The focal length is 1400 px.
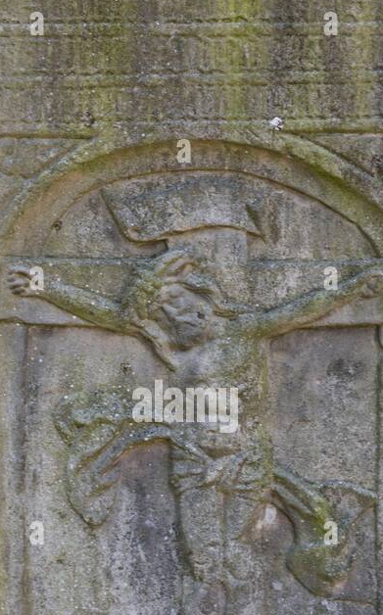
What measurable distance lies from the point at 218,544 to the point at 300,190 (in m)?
0.78

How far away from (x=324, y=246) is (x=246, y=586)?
0.76m

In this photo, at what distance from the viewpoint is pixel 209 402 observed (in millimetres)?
3019

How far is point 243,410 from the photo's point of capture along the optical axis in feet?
9.92

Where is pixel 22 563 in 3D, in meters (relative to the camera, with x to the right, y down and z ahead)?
(-0.38, 0.56, 3.05)

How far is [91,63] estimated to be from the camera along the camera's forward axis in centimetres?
297

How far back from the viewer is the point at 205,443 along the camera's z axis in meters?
3.03

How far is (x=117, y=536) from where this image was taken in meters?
3.06

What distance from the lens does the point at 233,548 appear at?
3036mm

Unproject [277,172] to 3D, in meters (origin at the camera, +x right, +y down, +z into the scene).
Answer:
(0.18, -0.28, 3.00)

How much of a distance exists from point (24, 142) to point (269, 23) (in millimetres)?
564

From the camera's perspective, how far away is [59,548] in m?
3.05

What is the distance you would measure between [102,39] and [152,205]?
353mm

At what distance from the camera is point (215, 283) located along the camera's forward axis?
9.88 feet

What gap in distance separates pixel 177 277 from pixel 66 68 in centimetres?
49

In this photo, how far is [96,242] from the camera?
3.04 meters

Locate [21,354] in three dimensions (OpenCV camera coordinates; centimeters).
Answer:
(-37, 10, 304)

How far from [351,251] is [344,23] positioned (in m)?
0.47
